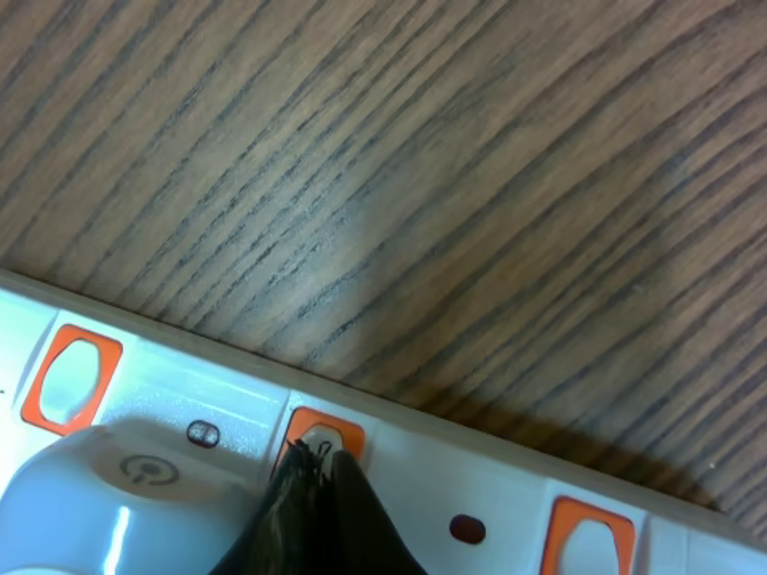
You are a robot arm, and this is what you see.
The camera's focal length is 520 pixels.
Operator: I need the width of the orange switch located at column 82, row 358. (Unit: inches) Leave out the unit.
Robot: 0.6
Operator: How long would the orange switch located at column 82, row 358 be if I held it up to a ruler, in inches? Leave out the unit.
Robot: 0.9
